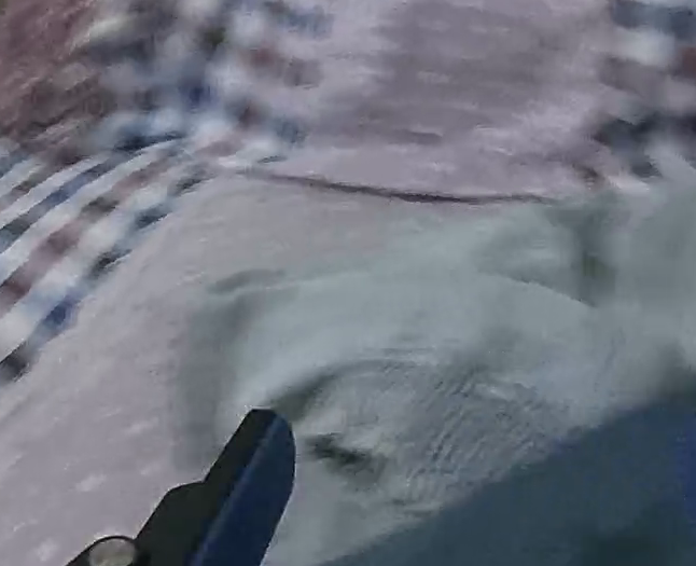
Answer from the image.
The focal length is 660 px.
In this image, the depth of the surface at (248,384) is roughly 31.3 cm.
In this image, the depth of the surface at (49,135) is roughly 52.8 cm.
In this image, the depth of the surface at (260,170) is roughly 48.9 cm.
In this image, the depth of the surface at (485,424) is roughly 21.9 cm.
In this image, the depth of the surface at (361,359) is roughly 28.1 cm.
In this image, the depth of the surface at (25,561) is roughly 24.3 cm.
